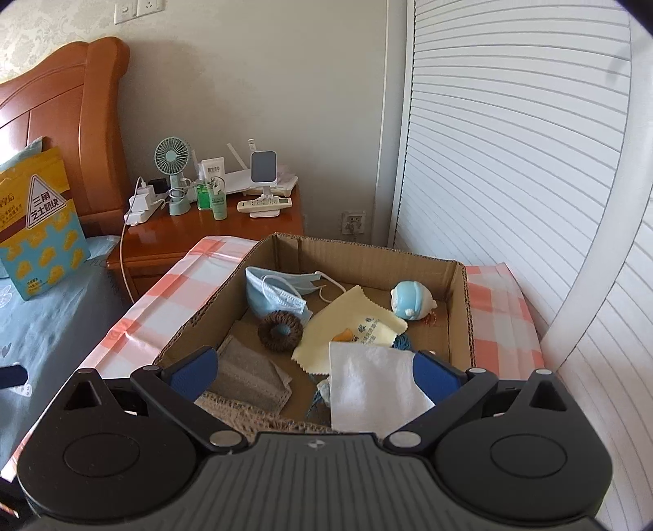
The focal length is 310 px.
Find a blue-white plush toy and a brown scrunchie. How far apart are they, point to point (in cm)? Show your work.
Blue-white plush toy: at (410, 300), depth: about 32.8 cm
Brown scrunchie: at (280, 331), depth: about 31.4 cm
Difference in the image plane: about 14.5 cm
Depth difference = 32.8 - 31.4 = 1.4 cm
Total distance = sqrt(difference in the image plane^2 + depth difference^2) = sqrt(14.5^2 + 1.4^2) = 14.6 cm
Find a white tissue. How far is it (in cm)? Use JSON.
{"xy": [375, 388], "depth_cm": 25.1}
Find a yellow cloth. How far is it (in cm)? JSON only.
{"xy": [359, 322], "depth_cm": 34.2}
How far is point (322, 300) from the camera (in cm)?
38.4
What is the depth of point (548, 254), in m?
0.356
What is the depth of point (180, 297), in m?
0.407
